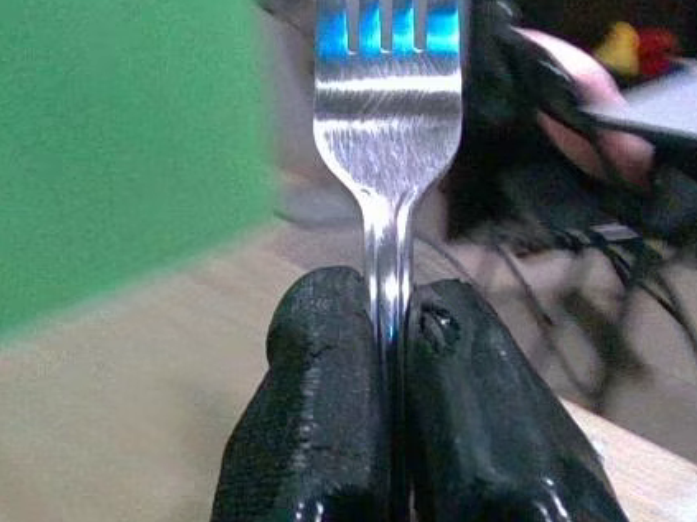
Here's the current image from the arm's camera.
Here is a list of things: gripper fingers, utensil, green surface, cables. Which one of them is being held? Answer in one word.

Utensil

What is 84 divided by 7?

It is 12

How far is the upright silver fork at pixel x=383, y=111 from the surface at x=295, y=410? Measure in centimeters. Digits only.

6.2

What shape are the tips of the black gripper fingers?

The tips of the black gripper fingers are rounded.

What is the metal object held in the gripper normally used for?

Eating food

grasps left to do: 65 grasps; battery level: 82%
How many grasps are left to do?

65 grasps

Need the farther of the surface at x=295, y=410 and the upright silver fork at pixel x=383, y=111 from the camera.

upright silver fork at pixel x=383, y=111

